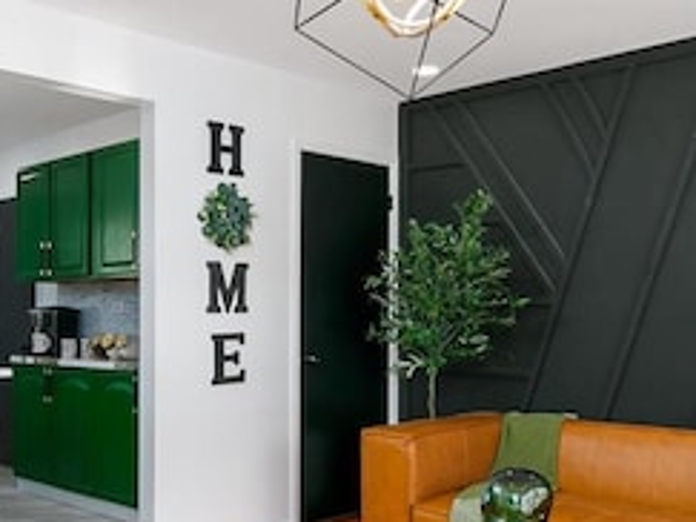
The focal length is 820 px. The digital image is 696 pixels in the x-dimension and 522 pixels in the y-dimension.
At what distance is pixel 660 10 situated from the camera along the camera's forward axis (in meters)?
4.02

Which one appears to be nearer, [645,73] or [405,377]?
[645,73]

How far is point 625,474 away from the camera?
13.2 ft

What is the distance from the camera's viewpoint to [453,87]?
5.21 meters

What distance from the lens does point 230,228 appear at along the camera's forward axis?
14.4ft

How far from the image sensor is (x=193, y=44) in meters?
4.28

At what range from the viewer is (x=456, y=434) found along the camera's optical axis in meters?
4.20

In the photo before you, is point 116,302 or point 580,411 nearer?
point 580,411

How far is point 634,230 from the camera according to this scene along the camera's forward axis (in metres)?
4.59

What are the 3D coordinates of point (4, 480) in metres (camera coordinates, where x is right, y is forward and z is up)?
(-2.61, 5.91, -1.66)

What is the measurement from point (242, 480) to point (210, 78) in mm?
2197

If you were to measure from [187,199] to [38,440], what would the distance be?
92.2 inches

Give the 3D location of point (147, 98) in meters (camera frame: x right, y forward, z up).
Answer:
(-1.03, 4.09, 0.81)

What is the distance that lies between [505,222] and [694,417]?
1.48m

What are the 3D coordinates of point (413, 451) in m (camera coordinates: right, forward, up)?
(0.30, 3.97, -0.92)

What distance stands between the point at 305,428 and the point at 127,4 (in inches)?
101

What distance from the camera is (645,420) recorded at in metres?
4.48

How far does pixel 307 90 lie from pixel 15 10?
185cm

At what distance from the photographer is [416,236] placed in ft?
15.2

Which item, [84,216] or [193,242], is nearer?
[193,242]

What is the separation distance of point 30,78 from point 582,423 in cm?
318
